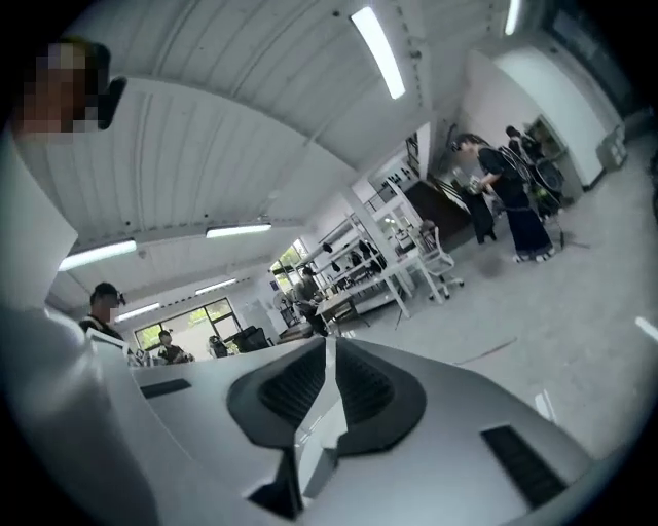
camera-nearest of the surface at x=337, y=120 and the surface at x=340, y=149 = surface at x=337, y=120
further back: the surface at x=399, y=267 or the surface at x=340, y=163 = surface at x=340, y=163
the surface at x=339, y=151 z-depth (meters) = 2.43
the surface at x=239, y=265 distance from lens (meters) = 3.92
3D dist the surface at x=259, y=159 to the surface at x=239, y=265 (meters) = 3.08
